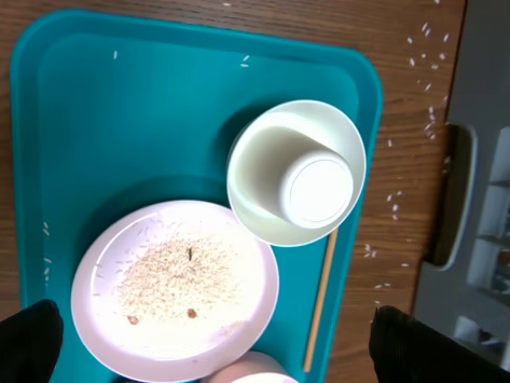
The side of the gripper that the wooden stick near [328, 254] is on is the right.
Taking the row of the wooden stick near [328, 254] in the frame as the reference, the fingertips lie below it.
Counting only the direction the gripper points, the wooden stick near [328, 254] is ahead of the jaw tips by 225 millimeters.
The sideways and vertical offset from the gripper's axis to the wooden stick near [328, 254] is 113 millimeters to the right and 139 millimeters down.
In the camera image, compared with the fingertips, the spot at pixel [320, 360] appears lower.
